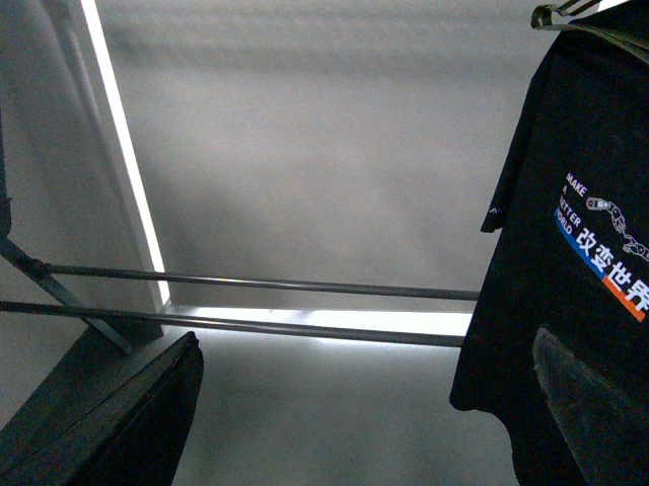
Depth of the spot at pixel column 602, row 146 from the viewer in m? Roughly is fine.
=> 0.51 m
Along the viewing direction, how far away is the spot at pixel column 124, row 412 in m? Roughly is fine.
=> 0.07 m
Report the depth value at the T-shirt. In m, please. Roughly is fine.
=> 0.60 m
